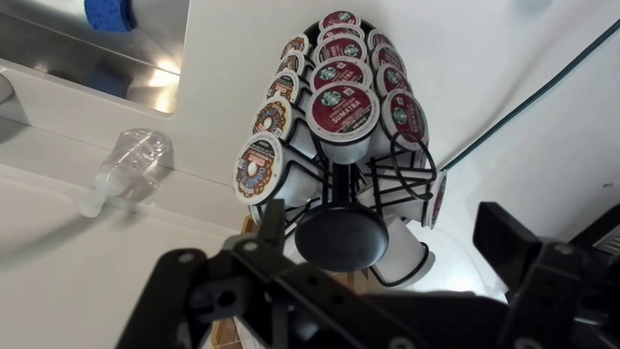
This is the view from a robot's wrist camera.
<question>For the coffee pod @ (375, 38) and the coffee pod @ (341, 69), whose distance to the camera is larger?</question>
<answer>It's the coffee pod @ (375, 38).</answer>
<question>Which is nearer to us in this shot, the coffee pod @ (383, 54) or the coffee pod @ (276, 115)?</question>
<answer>Closer: the coffee pod @ (276, 115)</answer>
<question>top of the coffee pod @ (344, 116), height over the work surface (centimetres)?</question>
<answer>Its top is 31.3 centimeters up.</answer>
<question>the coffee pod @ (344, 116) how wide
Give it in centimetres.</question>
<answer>I'd say 4.7 centimeters.</answer>
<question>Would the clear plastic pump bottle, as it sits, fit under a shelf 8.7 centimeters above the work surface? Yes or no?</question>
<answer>no</answer>
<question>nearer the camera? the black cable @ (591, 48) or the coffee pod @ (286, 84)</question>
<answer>That's the coffee pod.</answer>
